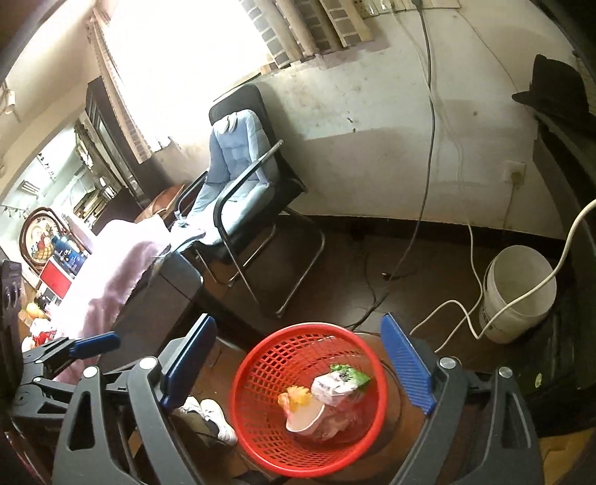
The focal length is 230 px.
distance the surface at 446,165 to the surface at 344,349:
72.8 cm
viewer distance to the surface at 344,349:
30.3 cm
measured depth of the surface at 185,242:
28.4 cm
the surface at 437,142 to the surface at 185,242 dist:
78.7 cm
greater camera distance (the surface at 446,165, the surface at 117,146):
the surface at 117,146
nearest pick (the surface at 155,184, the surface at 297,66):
the surface at 297,66
